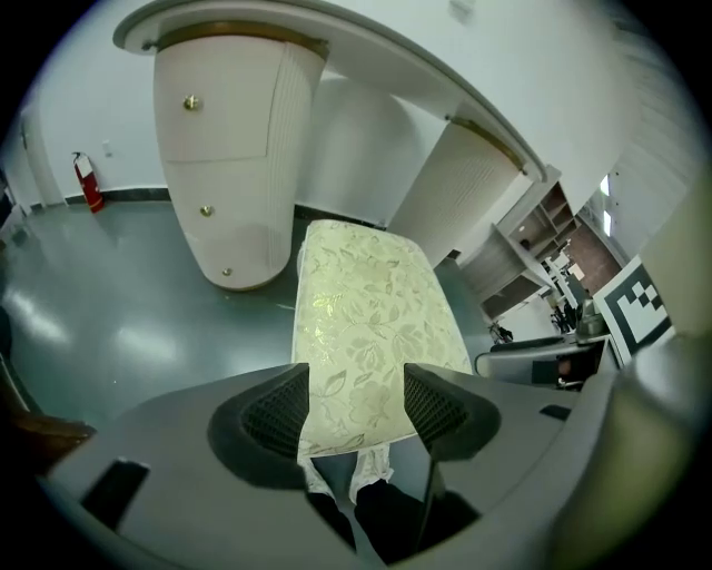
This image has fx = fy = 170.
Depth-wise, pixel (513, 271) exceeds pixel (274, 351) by 0.377 meters.
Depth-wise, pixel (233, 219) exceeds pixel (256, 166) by 0.058 meters.
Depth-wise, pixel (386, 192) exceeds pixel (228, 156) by 0.586 meters.
